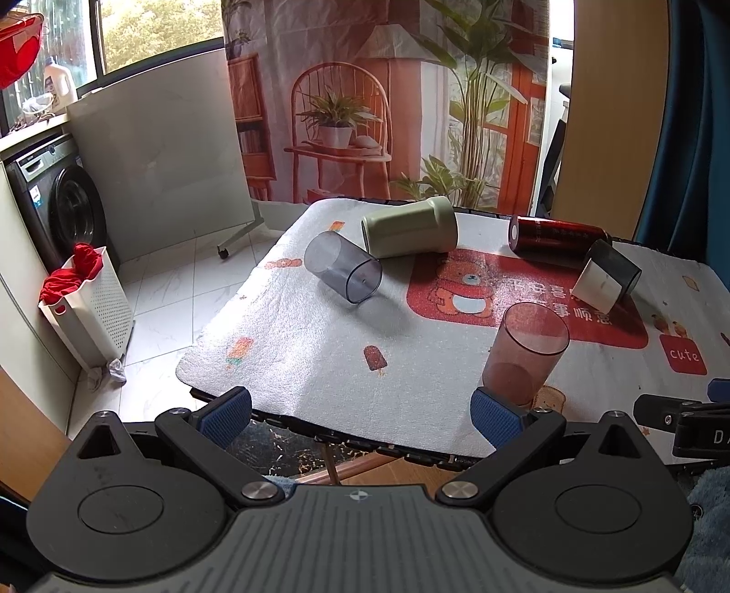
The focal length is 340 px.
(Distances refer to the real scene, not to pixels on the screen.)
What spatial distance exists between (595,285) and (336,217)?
0.478 m

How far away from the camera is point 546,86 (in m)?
0.701

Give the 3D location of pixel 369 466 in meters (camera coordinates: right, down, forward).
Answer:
(0.023, 0.378, 0.766)

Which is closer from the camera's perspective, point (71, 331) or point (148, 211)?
point (71, 331)

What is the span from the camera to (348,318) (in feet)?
1.434

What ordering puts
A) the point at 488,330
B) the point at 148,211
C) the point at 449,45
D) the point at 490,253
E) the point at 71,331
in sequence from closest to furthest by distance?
the point at 488,330
the point at 490,253
the point at 449,45
the point at 71,331
the point at 148,211

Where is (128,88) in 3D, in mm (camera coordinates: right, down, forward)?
(-1109, -1060, 1087)

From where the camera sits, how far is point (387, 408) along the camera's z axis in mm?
336

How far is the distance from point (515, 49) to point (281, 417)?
3.412ft

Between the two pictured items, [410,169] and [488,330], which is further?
[410,169]

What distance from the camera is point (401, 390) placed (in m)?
0.351

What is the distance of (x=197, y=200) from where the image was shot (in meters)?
1.612

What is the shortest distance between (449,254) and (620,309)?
0.987 ft

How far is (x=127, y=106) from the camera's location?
1.139m

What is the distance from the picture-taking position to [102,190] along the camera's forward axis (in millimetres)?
1328

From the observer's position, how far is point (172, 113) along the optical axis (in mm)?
1276

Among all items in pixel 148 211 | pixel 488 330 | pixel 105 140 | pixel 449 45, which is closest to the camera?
pixel 488 330

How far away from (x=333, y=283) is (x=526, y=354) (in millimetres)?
261

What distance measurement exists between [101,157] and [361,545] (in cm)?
193.8

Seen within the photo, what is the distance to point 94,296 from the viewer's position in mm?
906

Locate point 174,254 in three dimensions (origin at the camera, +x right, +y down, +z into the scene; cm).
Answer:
(-98.6, -29.6, 161.0)

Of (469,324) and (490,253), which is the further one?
(490,253)

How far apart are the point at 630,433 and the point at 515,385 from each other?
0.242 metres
